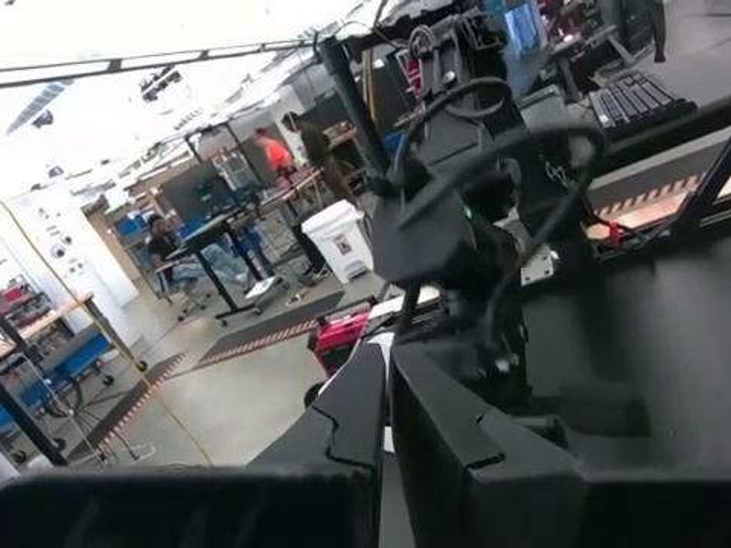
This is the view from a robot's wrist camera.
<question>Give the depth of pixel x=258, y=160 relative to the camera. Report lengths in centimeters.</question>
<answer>Approximately 540.1 centimeters.</answer>
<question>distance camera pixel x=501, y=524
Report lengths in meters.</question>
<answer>Approximately 0.050 meters.</answer>
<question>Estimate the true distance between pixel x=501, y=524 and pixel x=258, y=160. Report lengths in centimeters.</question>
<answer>Approximately 563.2 centimeters.</answer>
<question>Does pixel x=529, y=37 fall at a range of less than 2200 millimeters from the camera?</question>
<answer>Yes.</answer>
